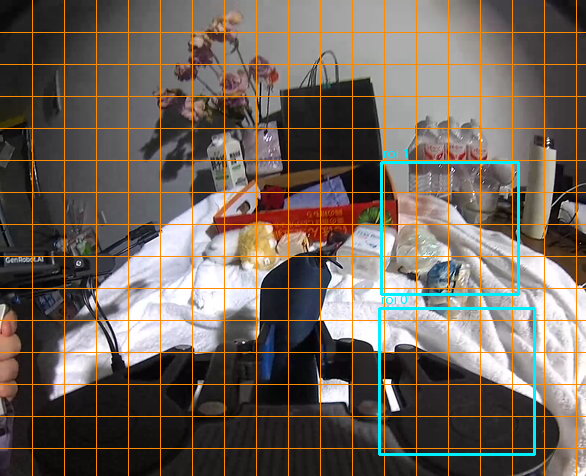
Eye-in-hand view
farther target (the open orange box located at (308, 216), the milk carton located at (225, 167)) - the milk carton
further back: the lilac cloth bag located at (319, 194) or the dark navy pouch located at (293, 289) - the lilac cloth bag
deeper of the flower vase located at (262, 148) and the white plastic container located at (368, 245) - the flower vase
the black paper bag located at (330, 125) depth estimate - 600 mm
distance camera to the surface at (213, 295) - 366 mm
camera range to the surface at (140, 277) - 457 mm
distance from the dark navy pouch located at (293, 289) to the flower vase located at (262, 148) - 640 mm
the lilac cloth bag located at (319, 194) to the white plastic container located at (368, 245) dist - 283 mm
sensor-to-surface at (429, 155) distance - 590 mm
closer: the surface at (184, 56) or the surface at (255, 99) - the surface at (255, 99)
